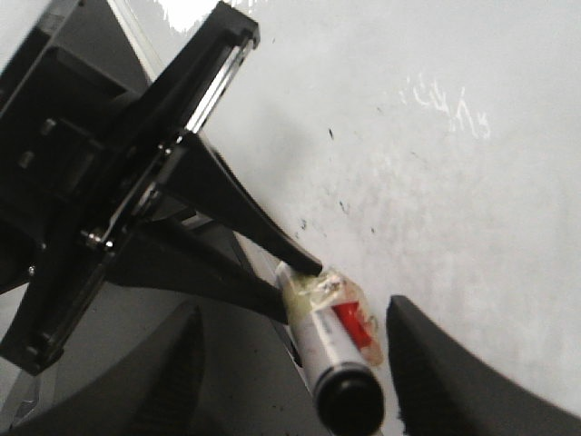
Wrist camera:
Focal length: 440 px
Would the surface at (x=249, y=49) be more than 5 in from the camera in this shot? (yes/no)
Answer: Yes.
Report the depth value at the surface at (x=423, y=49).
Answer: Around 0.219 m.
